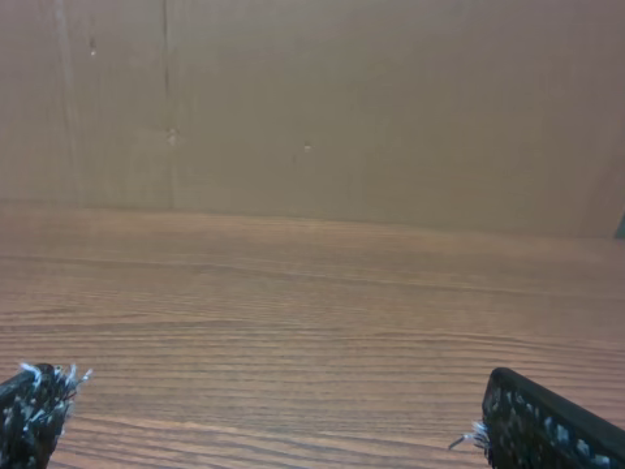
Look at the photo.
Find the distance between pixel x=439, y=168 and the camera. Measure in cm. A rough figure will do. 61 cm
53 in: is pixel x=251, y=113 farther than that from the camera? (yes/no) no
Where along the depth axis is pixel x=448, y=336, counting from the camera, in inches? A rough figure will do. 16 in
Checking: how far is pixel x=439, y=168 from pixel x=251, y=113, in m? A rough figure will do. 0.27 m
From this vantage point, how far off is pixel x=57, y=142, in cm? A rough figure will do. 58 cm
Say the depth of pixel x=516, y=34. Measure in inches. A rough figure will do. 21 in
